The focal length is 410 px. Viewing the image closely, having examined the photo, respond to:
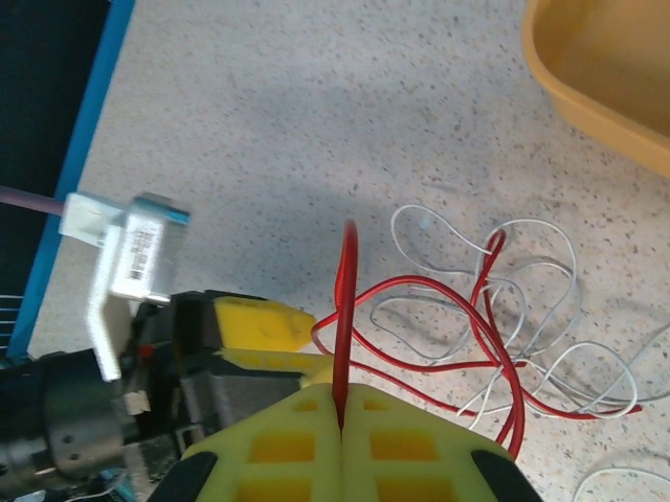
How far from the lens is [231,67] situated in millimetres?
407

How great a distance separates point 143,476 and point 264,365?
0.201 feet

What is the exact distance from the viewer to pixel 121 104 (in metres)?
0.494

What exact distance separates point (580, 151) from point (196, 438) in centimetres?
25.8

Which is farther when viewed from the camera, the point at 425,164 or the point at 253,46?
the point at 253,46

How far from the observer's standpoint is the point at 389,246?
29.7cm

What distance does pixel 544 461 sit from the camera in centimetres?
23.1

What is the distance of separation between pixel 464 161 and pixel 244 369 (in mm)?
202

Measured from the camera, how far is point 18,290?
557 mm

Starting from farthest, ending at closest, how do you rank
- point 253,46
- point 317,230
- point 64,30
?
point 64,30 → point 253,46 → point 317,230

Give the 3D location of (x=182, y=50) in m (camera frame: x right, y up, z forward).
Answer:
(-0.170, 0.227, 0.450)

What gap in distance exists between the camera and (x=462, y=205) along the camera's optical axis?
27.6cm

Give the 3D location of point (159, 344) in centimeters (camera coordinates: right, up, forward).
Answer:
(-7.7, -3.9, 17.9)

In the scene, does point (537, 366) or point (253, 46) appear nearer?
point (537, 366)

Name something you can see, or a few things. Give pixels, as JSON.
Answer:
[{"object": "red cable", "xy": [347, 303]}]

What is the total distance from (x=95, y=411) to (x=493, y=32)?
32.4cm

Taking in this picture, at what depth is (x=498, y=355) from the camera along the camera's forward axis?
0.774ft

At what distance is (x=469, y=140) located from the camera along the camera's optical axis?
279mm
